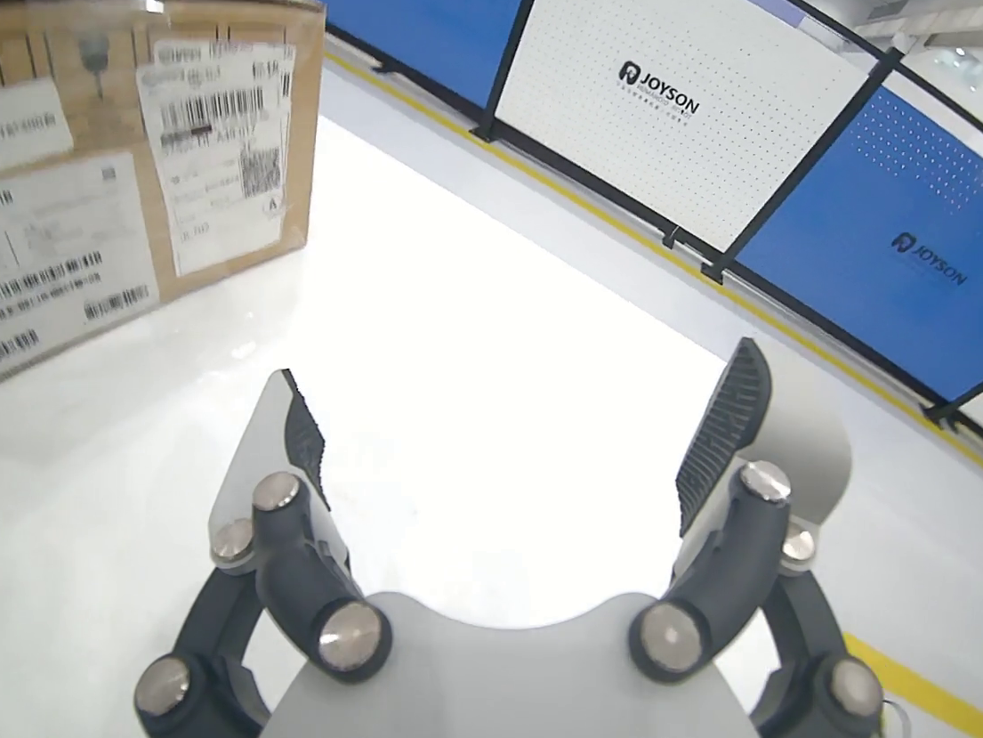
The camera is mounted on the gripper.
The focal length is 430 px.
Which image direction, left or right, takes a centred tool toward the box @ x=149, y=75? left
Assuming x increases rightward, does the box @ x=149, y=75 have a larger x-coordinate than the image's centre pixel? no
